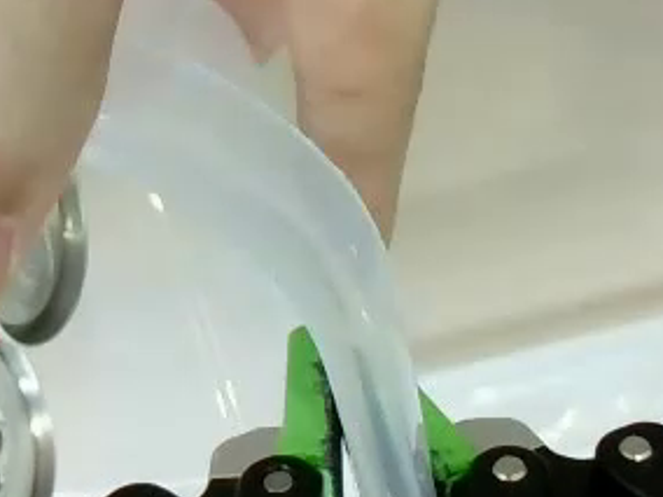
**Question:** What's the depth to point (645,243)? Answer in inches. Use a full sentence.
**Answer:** Seen from the camera, point (645,243) lies at a depth of 14.4 inches.

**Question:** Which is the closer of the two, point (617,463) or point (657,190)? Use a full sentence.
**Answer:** Of point (617,463) and point (657,190), the camera is closer to point (617,463).

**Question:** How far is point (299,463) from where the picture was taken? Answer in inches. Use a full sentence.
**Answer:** From the viewpoint of this photo, point (299,463) is 4.5 inches away.

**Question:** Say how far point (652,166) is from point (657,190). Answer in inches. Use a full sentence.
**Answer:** A string stretched from point (652,166) to point (657,190) would measure 0.5 inches.

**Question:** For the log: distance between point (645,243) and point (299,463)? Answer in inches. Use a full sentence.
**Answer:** From point (645,243) to point (299,463) it is 11.5 inches.

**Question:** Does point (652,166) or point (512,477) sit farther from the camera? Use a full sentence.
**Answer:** Out of point (652,166) and point (512,477), the one further from the camera is point (652,166).

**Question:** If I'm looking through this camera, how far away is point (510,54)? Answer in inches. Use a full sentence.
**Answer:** The distance from the camera to point (510,54) is 12.3 inches.

